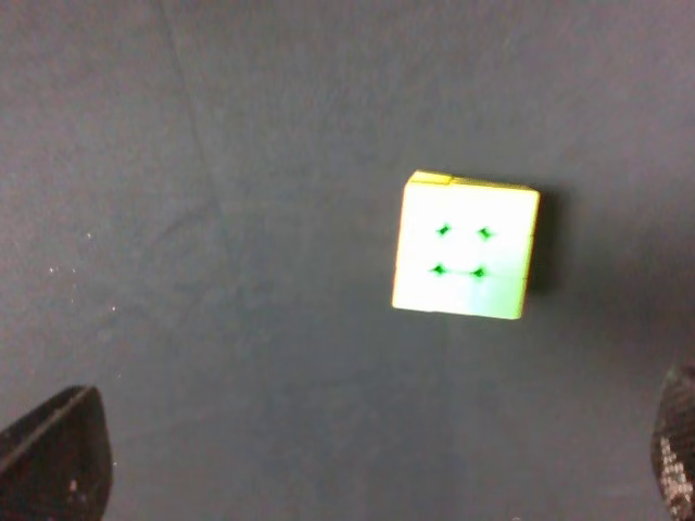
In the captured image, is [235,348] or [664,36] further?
[235,348]

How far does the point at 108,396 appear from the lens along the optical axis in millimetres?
380

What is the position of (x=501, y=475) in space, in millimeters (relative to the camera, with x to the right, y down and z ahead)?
(84, 120, 365)

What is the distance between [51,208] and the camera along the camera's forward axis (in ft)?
1.179

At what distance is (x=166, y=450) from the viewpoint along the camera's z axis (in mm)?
383

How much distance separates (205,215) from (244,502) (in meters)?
0.168

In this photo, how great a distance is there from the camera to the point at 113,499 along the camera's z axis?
393 mm

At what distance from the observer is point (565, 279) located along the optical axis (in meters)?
0.338

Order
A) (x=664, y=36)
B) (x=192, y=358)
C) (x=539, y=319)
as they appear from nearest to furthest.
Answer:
(x=664, y=36), (x=539, y=319), (x=192, y=358)

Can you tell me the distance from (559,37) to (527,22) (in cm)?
1.7

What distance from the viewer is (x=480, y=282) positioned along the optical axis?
0.289 meters

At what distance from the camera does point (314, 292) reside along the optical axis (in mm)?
354

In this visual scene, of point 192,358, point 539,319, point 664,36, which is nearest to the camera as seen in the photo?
point 664,36

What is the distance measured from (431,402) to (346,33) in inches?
7.76

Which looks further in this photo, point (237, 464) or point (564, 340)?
point (237, 464)

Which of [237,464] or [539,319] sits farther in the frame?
[237,464]

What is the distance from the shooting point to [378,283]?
349 mm

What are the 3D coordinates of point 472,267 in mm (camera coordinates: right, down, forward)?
(55, 5, 288)

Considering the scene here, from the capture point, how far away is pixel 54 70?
0.342m

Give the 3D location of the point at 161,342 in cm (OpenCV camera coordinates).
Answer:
(-10.4, 4.8, 37.0)

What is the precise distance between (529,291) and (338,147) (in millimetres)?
123

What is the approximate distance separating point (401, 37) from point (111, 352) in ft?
0.759

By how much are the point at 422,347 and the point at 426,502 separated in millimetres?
90
